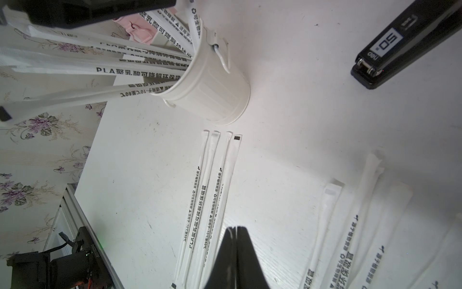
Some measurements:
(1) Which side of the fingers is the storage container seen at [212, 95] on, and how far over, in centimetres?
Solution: Left 2.5 centimetres
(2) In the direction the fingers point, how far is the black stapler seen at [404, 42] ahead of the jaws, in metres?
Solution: 0.098 metres
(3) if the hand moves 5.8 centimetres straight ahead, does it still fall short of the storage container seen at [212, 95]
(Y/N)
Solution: Y
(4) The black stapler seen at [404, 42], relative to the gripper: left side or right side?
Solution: Right
